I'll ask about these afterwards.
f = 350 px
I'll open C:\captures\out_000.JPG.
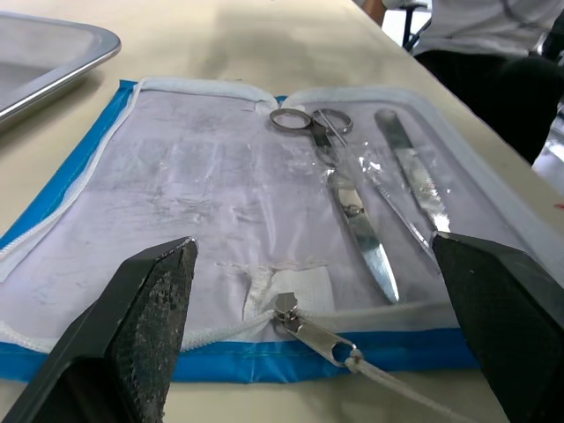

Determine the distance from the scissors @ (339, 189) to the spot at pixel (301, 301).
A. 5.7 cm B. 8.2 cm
A
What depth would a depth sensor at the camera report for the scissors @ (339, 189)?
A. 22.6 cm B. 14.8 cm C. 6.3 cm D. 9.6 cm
B
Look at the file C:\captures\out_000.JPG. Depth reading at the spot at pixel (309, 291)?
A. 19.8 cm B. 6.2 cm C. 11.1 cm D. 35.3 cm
C
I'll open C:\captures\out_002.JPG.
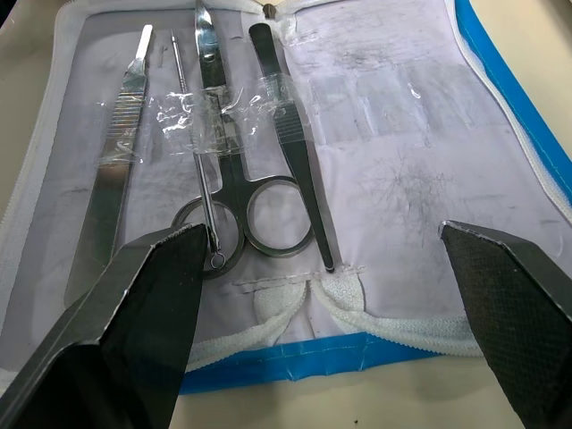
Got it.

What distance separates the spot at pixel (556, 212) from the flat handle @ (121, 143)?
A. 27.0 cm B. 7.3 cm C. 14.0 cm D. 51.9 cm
C
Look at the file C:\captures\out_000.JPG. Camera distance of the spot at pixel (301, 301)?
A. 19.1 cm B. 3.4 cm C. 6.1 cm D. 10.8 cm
D
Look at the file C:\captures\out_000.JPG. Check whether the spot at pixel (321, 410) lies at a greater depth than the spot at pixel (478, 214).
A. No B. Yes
A
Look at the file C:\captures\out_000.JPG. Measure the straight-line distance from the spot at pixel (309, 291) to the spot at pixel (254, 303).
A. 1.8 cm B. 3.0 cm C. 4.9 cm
A
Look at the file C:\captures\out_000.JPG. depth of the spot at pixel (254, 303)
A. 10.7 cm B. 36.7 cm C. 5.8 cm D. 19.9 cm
A
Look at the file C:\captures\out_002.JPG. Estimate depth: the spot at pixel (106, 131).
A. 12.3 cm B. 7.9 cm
A
